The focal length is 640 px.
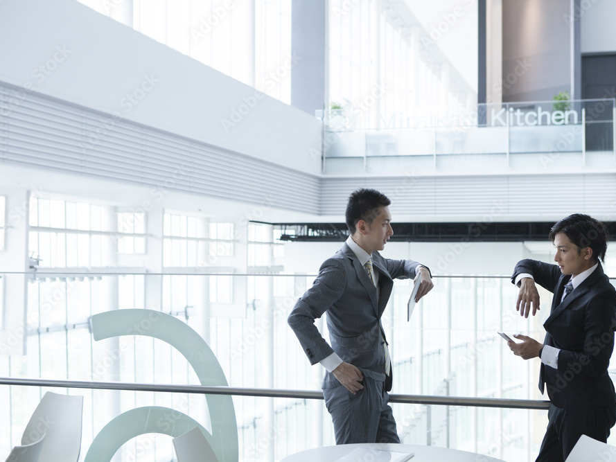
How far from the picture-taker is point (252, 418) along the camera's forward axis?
12.0 ft

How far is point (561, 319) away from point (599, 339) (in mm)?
165

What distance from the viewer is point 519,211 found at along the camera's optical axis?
1250cm

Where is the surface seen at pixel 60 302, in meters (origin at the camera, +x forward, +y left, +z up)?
(3.62, 1.41, -0.41)

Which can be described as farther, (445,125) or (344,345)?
(445,125)

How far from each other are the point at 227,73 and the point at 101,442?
373 inches

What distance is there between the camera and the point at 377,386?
237 cm

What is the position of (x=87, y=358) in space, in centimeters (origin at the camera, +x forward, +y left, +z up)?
(340, 117, -68)

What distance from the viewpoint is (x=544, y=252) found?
15.0 m

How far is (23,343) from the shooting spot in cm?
353

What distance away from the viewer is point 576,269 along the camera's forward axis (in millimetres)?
2213

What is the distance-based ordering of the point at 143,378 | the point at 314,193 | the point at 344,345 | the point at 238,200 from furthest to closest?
the point at 314,193 > the point at 238,200 > the point at 143,378 > the point at 344,345

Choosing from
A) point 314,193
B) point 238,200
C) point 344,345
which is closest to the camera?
point 344,345

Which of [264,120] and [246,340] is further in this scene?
[264,120]

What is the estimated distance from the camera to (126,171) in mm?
8102

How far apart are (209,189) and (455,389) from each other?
6163 mm

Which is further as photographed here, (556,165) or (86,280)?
(556,165)

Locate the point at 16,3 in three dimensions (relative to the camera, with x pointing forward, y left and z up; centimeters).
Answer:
(597, 273, 213)

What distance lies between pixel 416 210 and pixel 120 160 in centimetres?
676

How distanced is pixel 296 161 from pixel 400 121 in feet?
7.74

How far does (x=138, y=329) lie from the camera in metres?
3.24

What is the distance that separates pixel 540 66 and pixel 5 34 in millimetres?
14368

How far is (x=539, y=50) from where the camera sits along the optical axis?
17.0 meters
